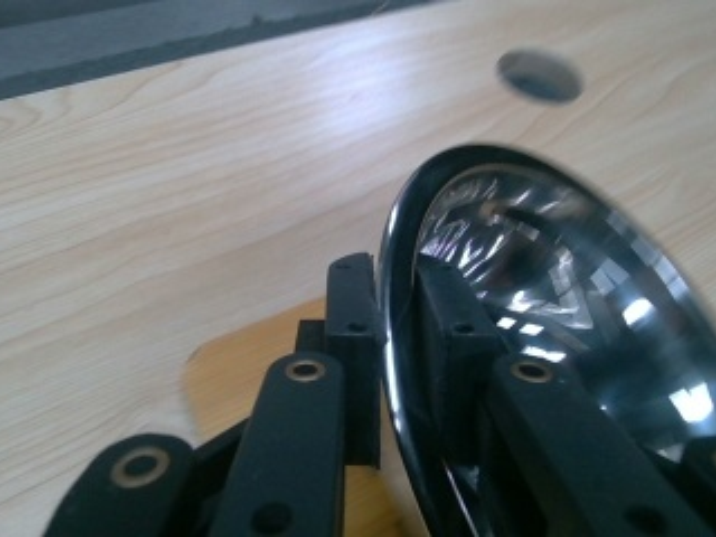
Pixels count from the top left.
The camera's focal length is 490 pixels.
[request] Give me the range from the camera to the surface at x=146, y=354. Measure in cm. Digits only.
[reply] 16.2
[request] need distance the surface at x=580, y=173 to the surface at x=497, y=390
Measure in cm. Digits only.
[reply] 19.5
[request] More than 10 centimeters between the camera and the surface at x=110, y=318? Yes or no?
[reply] Yes
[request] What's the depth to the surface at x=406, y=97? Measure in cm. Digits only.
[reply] 25.2
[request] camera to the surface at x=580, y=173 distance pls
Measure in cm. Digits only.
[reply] 23.4
